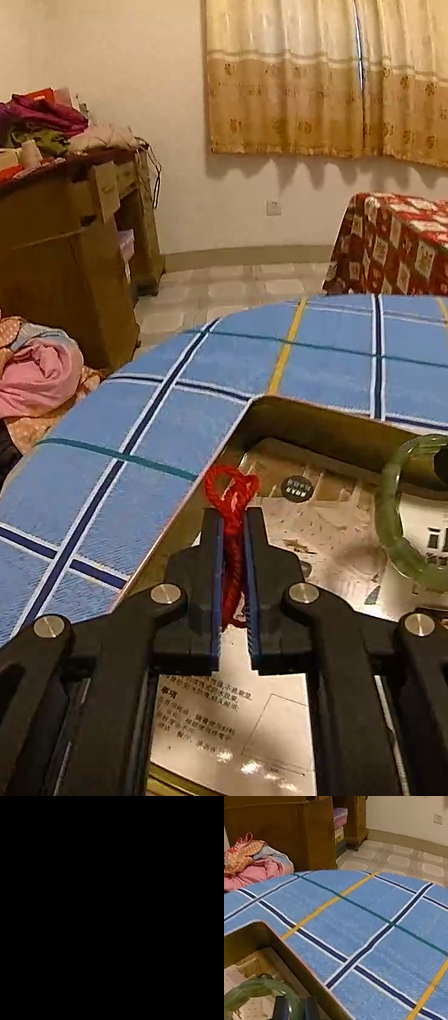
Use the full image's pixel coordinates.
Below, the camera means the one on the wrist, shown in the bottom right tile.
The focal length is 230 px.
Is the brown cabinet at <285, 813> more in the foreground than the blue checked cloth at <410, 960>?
nope
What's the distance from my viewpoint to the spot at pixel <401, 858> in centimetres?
That's 186.1 cm.
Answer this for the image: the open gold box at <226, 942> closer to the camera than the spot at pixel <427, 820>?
yep
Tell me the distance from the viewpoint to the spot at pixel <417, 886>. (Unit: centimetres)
Close to 32.4 cm.
